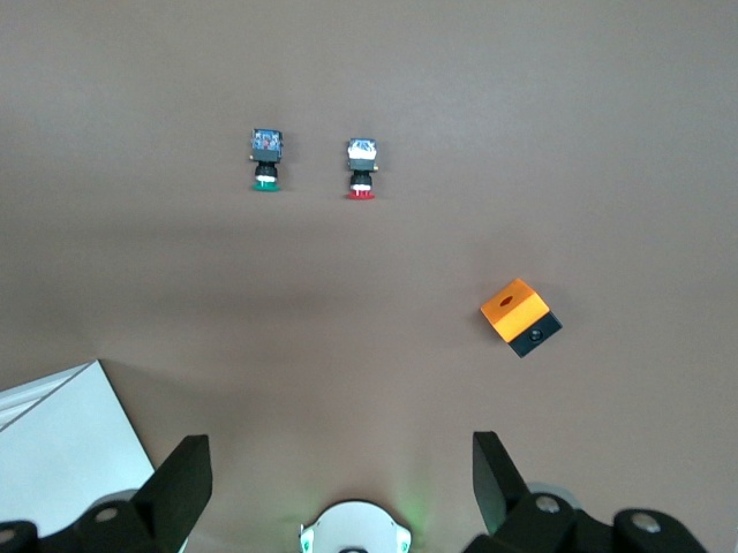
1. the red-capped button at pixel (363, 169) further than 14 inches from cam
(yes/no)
Yes.
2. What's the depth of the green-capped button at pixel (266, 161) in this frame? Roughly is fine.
23 inches.
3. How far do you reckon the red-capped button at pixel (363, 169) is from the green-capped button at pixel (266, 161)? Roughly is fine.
5 inches.
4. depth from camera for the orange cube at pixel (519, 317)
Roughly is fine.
23 inches.
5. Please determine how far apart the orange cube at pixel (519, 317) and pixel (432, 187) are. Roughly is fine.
8 inches.
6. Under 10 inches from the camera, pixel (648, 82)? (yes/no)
No.
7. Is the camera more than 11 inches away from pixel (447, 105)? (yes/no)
Yes.
